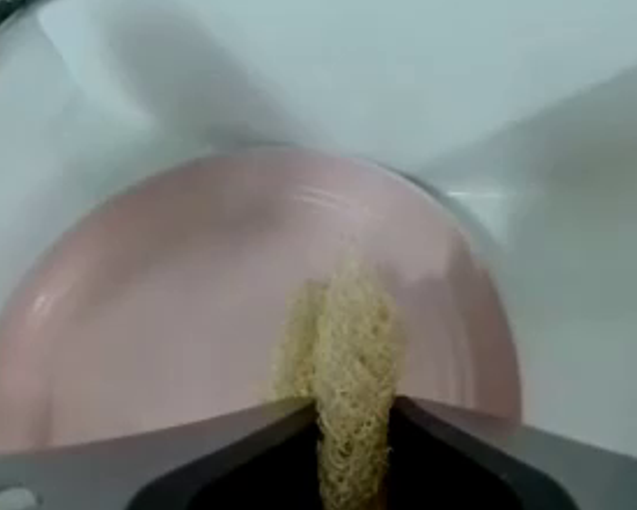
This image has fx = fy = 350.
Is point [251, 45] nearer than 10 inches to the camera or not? yes
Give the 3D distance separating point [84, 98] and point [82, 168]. 2.1 inches
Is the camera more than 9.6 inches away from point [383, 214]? no
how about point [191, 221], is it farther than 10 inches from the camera no
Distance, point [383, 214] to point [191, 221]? 4.6 inches
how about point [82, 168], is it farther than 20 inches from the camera no
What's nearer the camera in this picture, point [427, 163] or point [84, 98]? point [427, 163]
